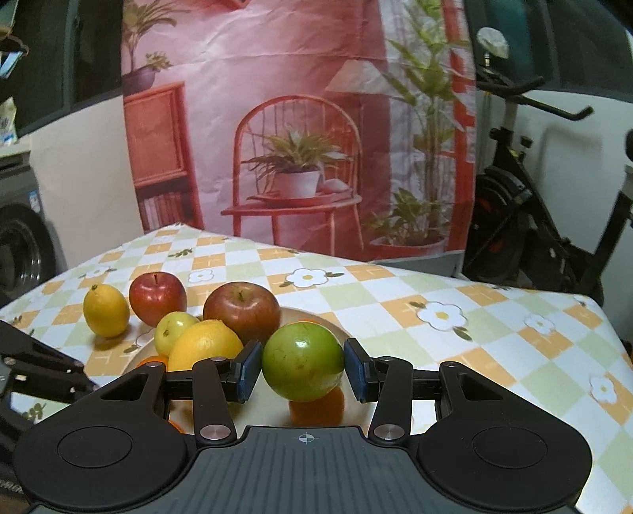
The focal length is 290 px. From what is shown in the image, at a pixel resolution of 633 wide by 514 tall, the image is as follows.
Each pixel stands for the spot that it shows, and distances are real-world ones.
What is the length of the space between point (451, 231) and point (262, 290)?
3.515 ft

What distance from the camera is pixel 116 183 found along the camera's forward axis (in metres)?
1.030

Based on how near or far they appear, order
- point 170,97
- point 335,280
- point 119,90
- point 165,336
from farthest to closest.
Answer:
point 119,90 > point 170,97 > point 335,280 > point 165,336

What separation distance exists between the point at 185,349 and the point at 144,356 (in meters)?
0.078

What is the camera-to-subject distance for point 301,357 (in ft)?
0.421

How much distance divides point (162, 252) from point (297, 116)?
1.926 feet

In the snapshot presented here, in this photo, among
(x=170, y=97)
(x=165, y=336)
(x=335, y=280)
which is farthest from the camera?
(x=170, y=97)

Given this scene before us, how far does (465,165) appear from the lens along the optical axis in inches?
37.95

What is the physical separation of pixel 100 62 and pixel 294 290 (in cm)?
152.5

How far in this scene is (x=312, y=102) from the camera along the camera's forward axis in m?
0.793

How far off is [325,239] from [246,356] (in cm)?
90.6

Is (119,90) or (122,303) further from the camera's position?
(119,90)

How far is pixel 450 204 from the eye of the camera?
3.370 ft

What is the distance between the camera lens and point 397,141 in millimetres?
898

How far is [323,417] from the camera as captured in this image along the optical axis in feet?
0.548

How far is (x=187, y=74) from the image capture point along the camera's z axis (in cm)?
67.6

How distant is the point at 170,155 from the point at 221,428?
908 mm

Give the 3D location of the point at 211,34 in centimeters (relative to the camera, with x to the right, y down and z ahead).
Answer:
(-27.6, -72.7, 63.2)

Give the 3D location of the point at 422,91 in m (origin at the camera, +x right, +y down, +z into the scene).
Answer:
(0.416, -0.649, 0.821)

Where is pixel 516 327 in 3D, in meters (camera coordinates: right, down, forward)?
(0.229, 0.055, 0.253)

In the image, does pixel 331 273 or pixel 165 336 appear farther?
pixel 331 273

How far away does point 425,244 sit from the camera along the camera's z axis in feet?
3.575

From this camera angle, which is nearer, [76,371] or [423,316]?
[76,371]
